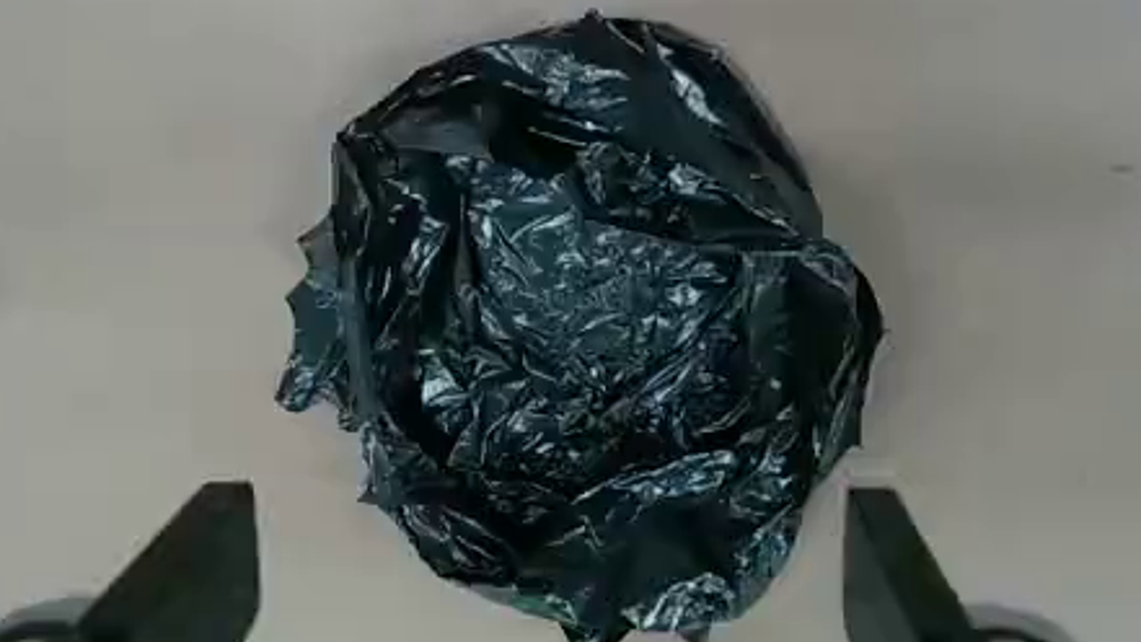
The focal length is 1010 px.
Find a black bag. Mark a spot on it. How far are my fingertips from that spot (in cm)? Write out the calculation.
Where the fingertips would meet: at (556, 503), depth ≈ 15.6 cm
Black bag: at (586, 324), depth ≈ 62.3 cm
Ahead = object depth - fingertip depth = 62.3 - 15.6 = 46.7 cm
Right of the fingertips ≈ -0.7 cm
Down from the fingertips ≈ 4.0 cm
Total distance = √(ahead² + right² + down²) = √(46.7² + (-0.7)² + 4.0²) = 46.9 cm
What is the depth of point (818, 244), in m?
0.502
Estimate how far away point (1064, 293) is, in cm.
62.4
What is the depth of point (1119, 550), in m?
0.673
